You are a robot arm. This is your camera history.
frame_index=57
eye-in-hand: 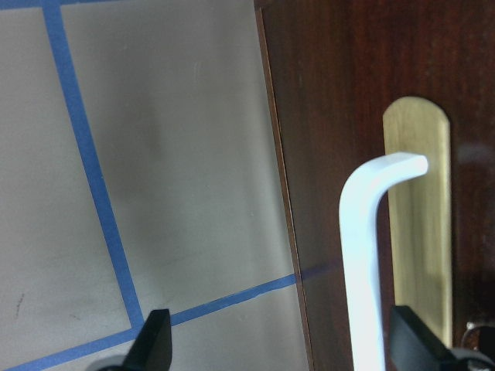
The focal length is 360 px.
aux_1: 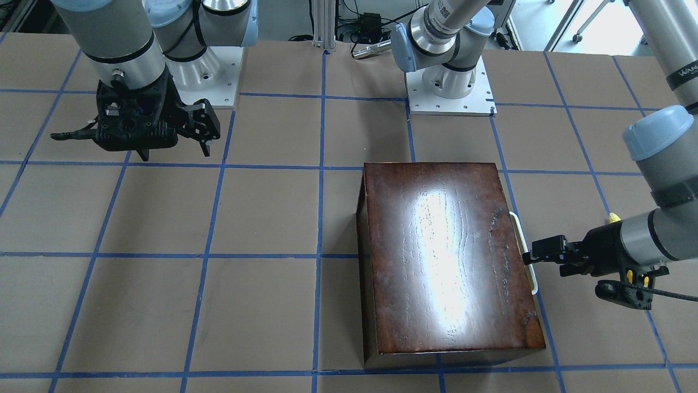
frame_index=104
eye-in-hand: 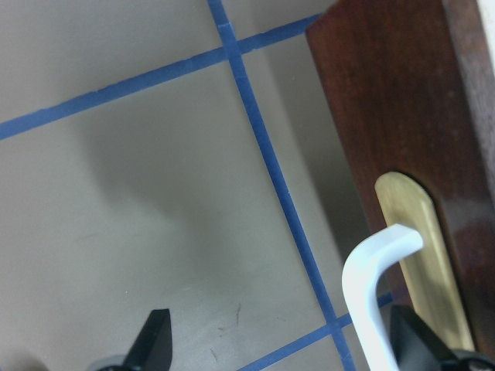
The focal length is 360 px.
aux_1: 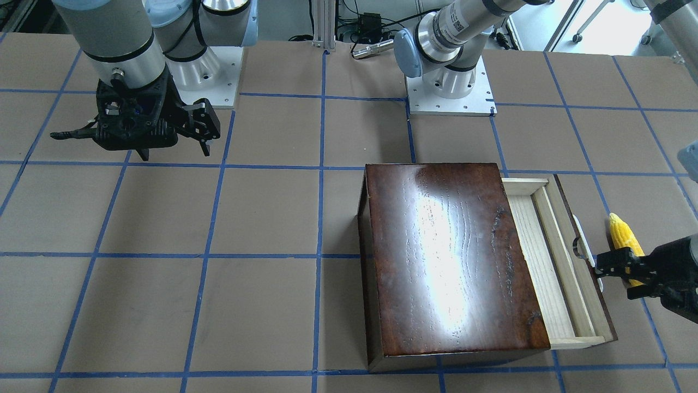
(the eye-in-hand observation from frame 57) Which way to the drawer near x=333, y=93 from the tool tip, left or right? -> Right.
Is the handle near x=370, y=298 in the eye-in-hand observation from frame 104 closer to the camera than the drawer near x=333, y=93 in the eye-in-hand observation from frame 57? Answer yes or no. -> Yes.
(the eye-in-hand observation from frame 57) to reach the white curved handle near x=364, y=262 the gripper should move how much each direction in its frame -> Right by 0.030 m; up by 0.033 m; back by 0.025 m.
